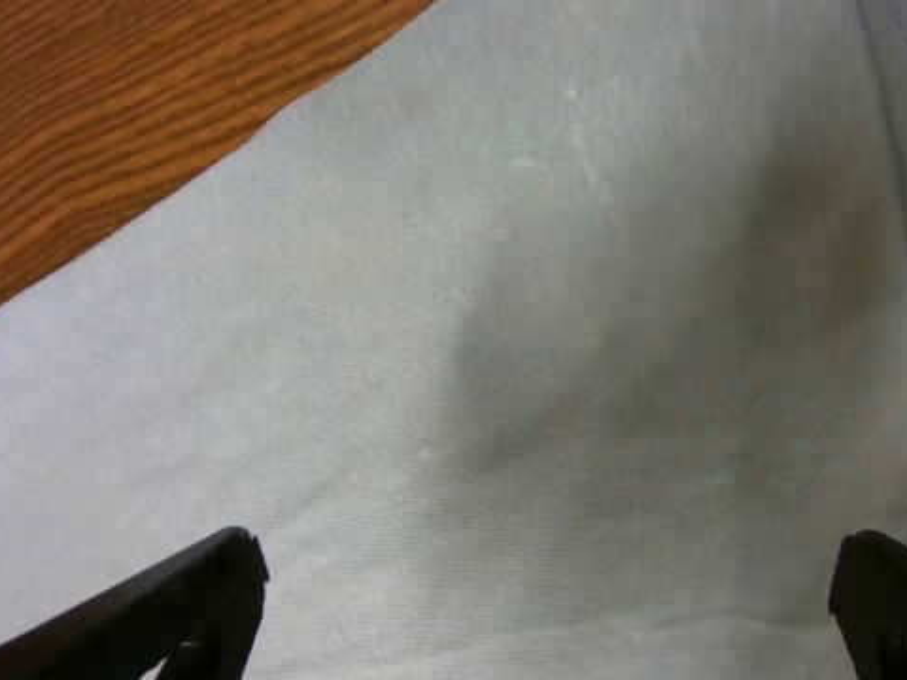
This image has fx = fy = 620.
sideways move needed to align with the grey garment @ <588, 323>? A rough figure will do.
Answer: Right 1 cm
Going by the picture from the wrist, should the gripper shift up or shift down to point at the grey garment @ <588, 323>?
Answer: Up
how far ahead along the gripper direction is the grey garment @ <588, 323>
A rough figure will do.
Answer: 6 cm
